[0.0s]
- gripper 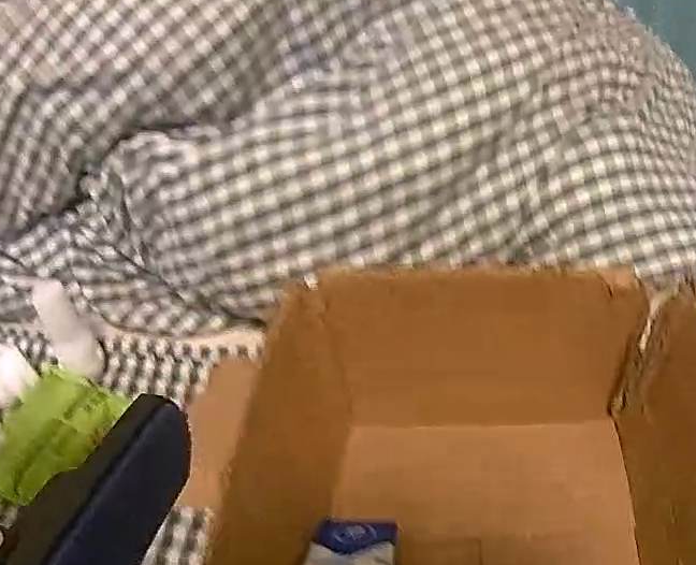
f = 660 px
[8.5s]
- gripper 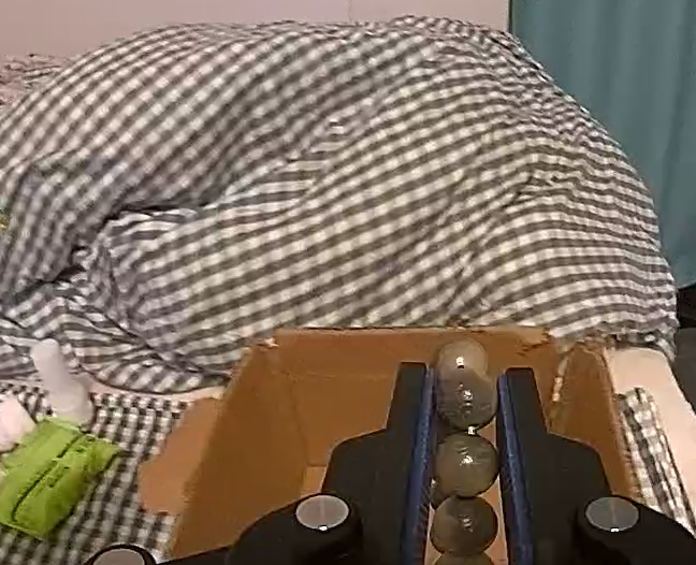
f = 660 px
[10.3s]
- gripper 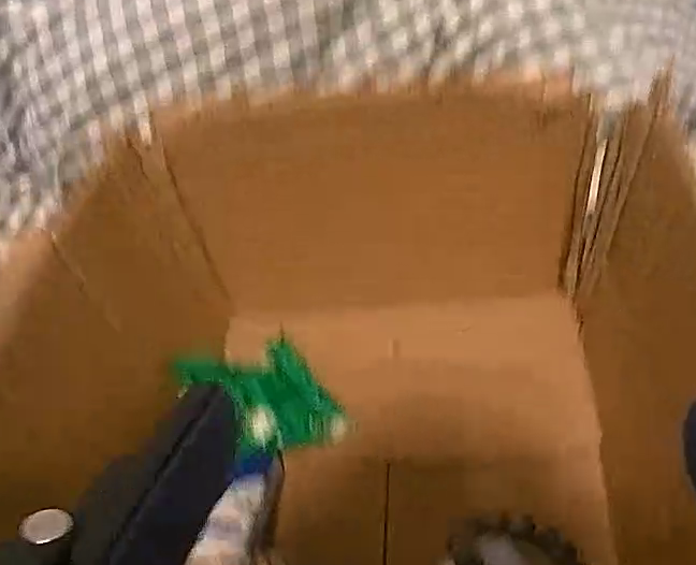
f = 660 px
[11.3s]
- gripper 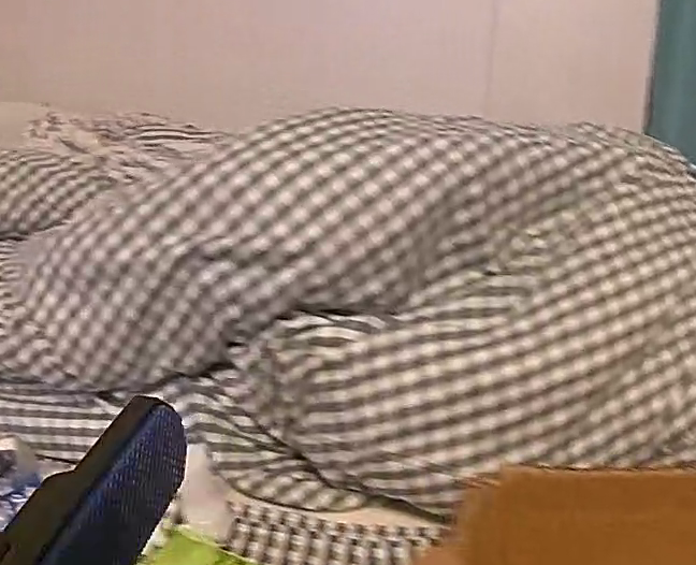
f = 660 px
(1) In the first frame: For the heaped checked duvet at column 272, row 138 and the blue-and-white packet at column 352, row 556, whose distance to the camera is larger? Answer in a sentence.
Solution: Depth comparison of the heaped checked duvet at column 272, row 138 and the blue-and-white packet at column 352, row 556: the farther is the heaped checked duvet.
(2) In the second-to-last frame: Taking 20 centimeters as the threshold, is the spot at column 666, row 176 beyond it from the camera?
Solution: Yes
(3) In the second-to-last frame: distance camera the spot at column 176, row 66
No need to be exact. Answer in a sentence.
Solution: The range from the camera to the spot at column 176, row 66 is 39 centimeters.
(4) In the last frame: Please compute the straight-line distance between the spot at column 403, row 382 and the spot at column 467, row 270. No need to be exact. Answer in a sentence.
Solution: The 3D distance between the spot at column 403, row 382 and the spot at column 467, row 270 comes to 13 centimeters.
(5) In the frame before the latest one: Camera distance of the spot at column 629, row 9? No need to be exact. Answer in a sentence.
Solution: The camera depth at the spot at column 629, row 9 is 40 centimeters.
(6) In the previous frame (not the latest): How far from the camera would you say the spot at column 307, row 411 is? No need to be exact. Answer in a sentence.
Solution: The camera is separated from the spot at column 307, row 411 by 34 centimeters.
